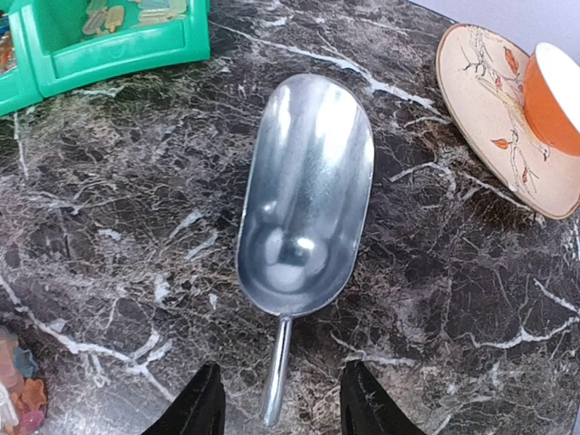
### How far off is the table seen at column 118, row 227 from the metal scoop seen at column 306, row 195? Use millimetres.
114

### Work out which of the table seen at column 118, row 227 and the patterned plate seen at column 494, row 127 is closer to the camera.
table

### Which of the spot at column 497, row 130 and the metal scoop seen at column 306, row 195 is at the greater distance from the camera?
spot at column 497, row 130

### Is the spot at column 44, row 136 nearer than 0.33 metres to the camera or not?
Yes.

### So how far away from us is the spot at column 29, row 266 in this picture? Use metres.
0.155

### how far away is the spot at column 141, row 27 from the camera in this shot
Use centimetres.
15.7

